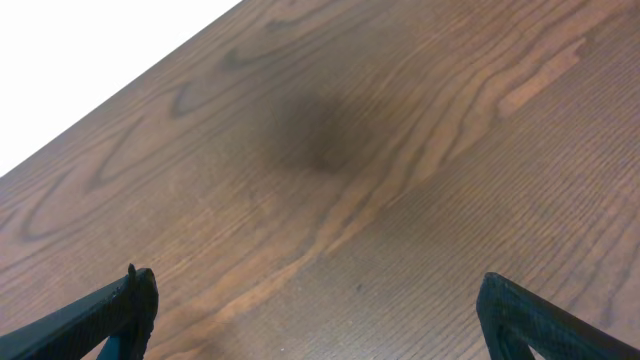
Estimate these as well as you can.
> I'd like the distance from the camera to point column 485, row 136.
around 32 cm
> What is the distance between the camera and the wooden table located at column 420, row 200?
around 32 cm
